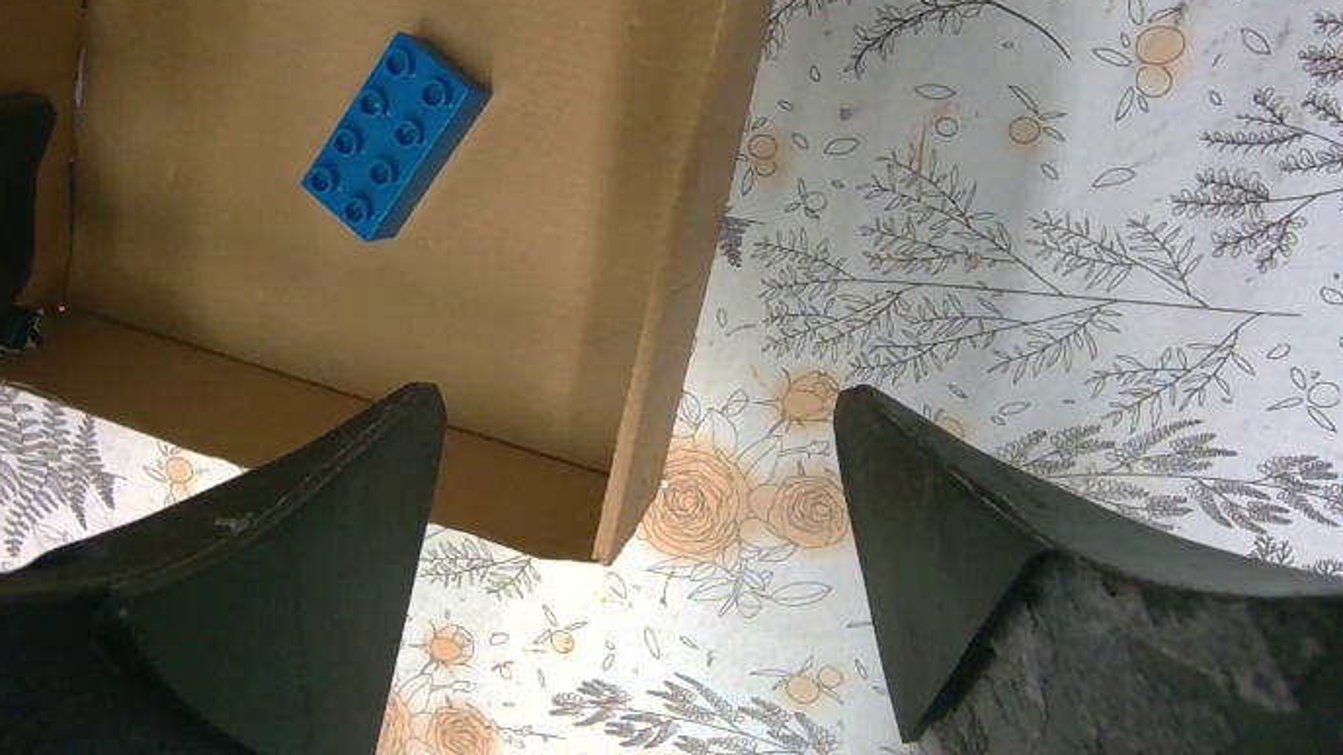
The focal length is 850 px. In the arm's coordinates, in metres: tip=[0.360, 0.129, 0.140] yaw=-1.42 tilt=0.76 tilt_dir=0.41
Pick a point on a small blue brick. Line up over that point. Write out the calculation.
Small blue brick: pixel (418, 102)
Where the gripper would land: (740, 294)
Gap right in the picture ≈ -0.104 m
Gap up in the picture ≈ 0.064 m
Picture right, in the arm's axes = (cos(yaw), sin(yaw)) = (cos(-1.42), sin(-1.42)) = (0.150, -0.989)
Picture up, in the arm's axes = (-sin(yaw), cos(yaw)) = (0.989, 0.150)
Move = gap right × picture right + gap up × picture up = -0.104 × (0.150, -0.989) + 0.064 × (0.989, 0.150) = (0.048, 0.112) m
Goal = tip + move = (0.360, 0.129) + (0.048, 0.112) = (0.408, 0.241) m
Length of the move = √(0.048² + 0.112²) = 0.122 m
Lined up to begin with (within 0.02 m)? 0.122 ≥ 0.02, so no
